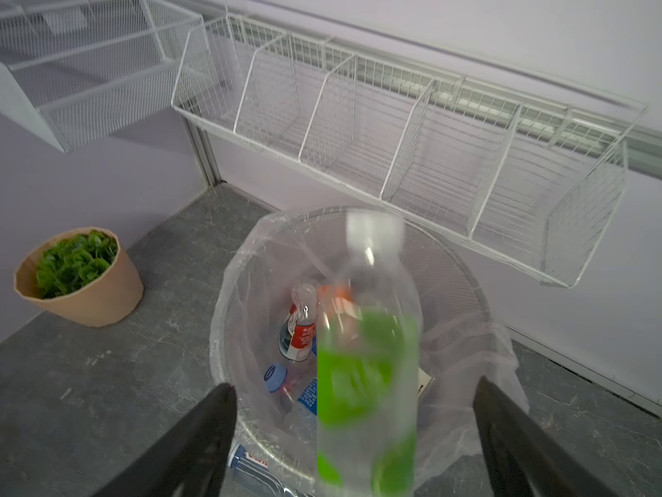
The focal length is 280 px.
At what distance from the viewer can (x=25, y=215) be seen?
21.07 inches

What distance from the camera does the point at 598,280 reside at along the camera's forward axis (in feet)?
1.352

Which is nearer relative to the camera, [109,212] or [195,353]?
[195,353]

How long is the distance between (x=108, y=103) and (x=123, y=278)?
0.873 feet

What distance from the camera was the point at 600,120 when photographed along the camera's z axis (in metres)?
0.278

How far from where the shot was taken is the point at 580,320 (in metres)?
0.473

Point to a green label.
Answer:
(366, 365)

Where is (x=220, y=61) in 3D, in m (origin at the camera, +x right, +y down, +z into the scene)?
(-0.202, -0.326, 0.527)

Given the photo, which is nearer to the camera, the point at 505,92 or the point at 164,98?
the point at 505,92

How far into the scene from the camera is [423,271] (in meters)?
0.346

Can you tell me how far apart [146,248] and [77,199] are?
0.469 ft

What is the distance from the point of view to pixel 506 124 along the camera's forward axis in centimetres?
32.9

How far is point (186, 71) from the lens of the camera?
1.569 ft

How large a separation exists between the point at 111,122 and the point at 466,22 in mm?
490

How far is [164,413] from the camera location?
0.474 metres

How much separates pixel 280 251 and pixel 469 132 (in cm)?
30.0

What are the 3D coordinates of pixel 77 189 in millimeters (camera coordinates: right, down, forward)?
(-484, -108, 579)

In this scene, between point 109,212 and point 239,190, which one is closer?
point 109,212
